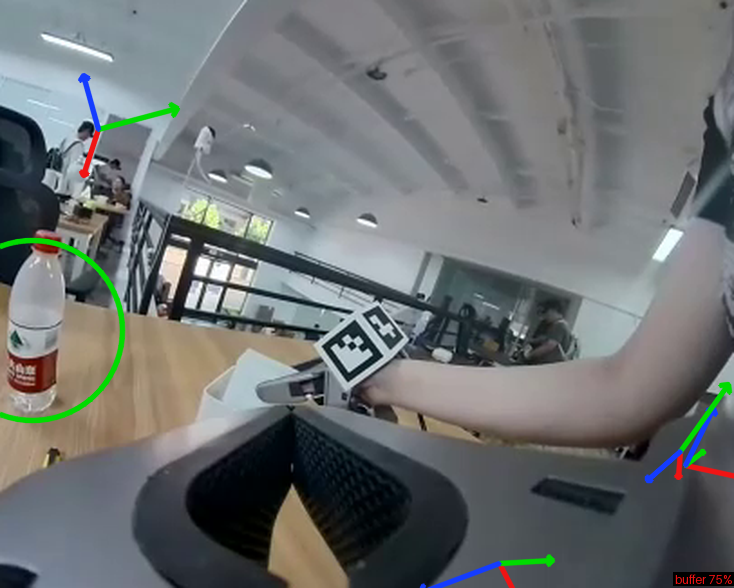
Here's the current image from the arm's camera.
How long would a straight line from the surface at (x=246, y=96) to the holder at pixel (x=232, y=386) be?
Roughly 497 centimeters

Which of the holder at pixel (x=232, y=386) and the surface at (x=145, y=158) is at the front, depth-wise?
The holder at pixel (x=232, y=386)

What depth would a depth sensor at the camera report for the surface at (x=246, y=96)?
Roughly 356 centimeters

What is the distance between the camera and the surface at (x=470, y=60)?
Roughly 232 centimeters

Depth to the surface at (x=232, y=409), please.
Roughly 33 centimeters

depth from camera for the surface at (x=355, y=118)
Roughly 390 centimeters

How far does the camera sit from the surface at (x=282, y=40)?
Roughly 245 centimeters

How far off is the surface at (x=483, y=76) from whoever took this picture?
Roughly 250 centimeters

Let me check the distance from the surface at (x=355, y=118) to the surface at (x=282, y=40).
Roughly 167 centimeters

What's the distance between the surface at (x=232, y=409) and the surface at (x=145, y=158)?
Roughly 533 centimeters

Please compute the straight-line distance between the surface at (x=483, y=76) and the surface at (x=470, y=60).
Roughly 26 centimeters

